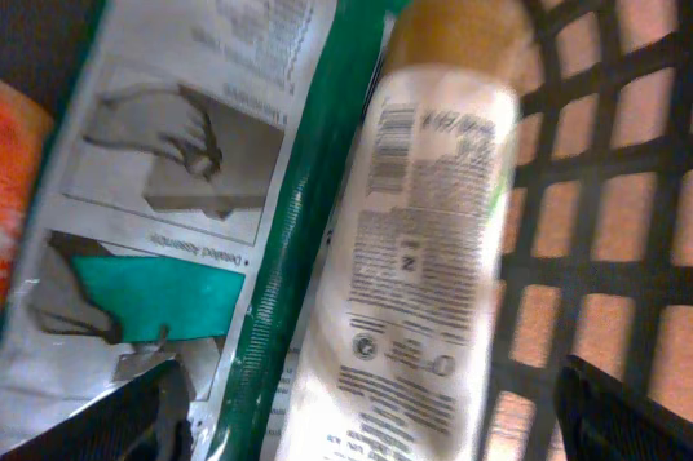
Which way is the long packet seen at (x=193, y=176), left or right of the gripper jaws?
Left
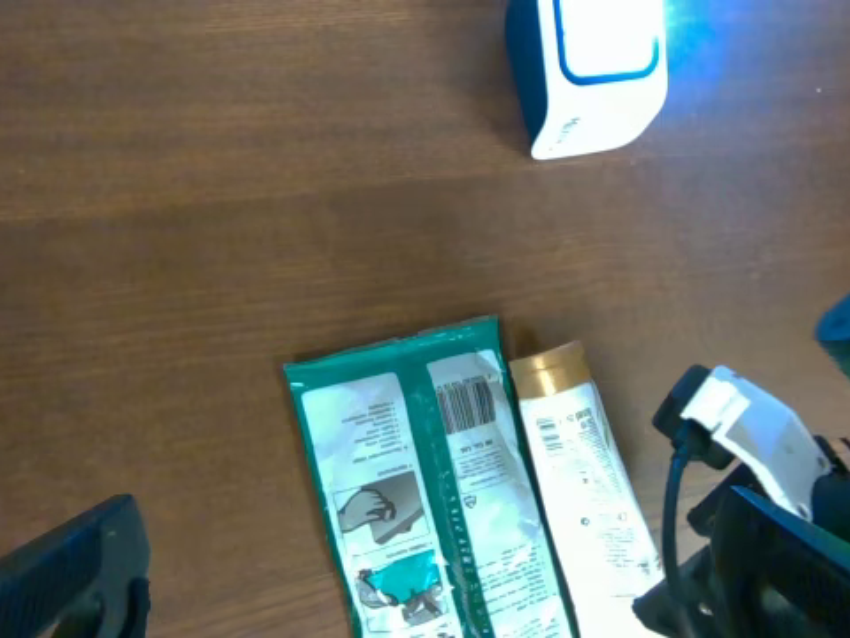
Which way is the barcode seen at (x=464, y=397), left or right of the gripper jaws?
Right
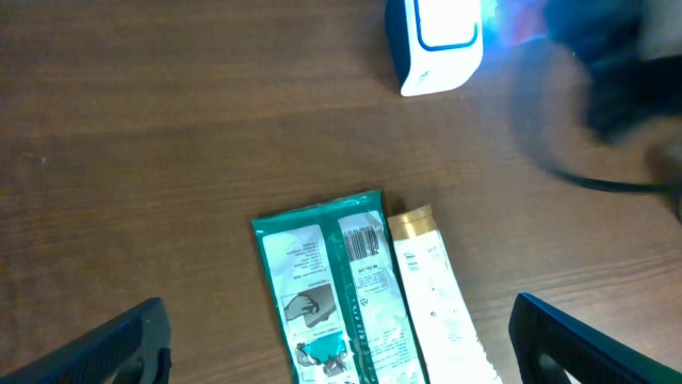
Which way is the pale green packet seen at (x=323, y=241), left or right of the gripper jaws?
Left
